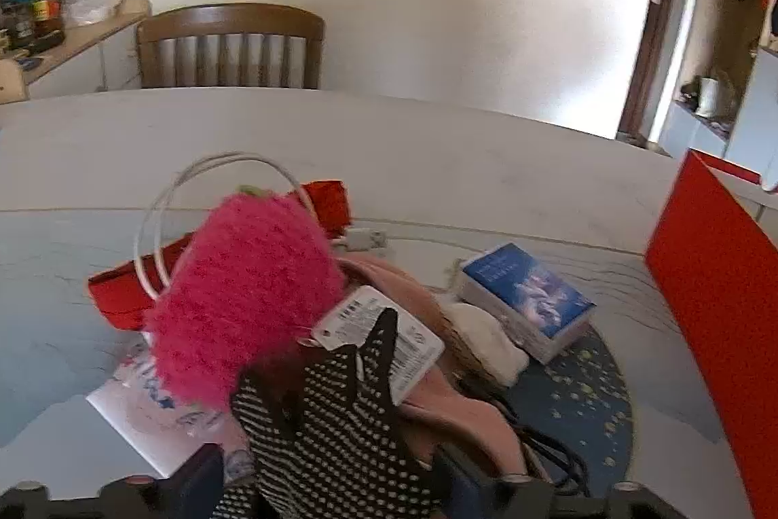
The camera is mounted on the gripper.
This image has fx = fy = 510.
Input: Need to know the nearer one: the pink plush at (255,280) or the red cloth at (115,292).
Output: the pink plush
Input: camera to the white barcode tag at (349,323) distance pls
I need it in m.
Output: about 0.210 m
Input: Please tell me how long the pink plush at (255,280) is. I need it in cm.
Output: about 9.2 cm
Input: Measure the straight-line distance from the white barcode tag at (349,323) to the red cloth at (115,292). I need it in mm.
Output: about 133 mm
